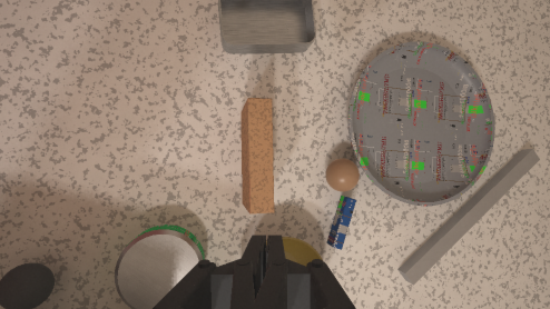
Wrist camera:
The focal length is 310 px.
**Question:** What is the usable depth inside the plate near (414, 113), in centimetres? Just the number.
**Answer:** 2.0

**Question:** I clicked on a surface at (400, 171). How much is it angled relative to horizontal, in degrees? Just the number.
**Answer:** 0

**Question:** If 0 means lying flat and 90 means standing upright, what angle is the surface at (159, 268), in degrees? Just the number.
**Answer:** 0

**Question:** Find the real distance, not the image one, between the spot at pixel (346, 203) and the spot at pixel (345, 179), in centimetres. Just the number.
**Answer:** 3.5

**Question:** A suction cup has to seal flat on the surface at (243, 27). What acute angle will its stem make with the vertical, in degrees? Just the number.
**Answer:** 0

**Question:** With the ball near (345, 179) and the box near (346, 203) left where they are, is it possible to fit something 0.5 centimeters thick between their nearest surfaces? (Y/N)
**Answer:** Y.

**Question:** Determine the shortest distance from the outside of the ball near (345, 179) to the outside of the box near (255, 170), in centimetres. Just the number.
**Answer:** 7.5

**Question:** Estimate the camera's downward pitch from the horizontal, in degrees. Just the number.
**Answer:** 79

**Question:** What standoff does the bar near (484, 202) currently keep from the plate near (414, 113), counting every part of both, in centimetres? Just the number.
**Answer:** 2.7

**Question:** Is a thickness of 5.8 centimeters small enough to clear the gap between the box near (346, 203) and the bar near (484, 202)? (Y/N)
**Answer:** Y.

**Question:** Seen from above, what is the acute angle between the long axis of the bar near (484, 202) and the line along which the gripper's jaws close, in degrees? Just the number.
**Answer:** 37

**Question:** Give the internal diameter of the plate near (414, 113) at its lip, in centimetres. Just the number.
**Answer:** 20.1

